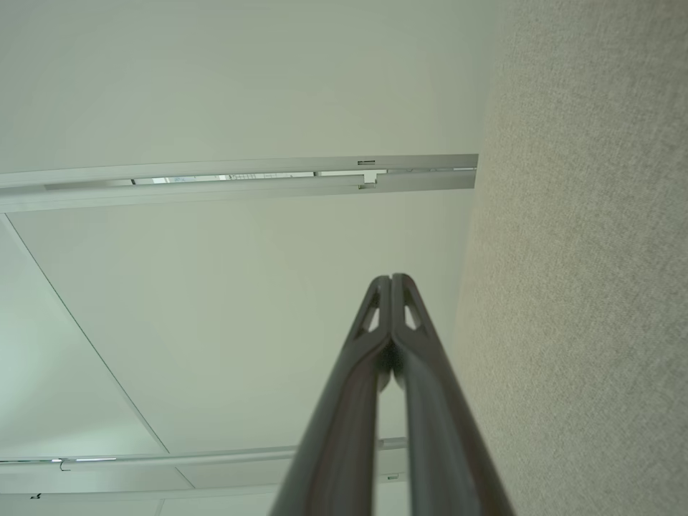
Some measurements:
Operator: How far is it from pixel column 652, row 30 over to pixel column 64, row 494, in m?
Robot: 2.148
Operator: Say how far pixel column 1, row 153 is from pixel column 203, row 453. (in m)
Robot: 1.106
Operator: Based on this photo, what's the distance between pixel column 504, row 294 and pixel column 292, row 355, in m?
Robot: 0.820
Operator: At what distance from the camera does pixel column 514, row 446 appear, in m?
Robot: 0.283
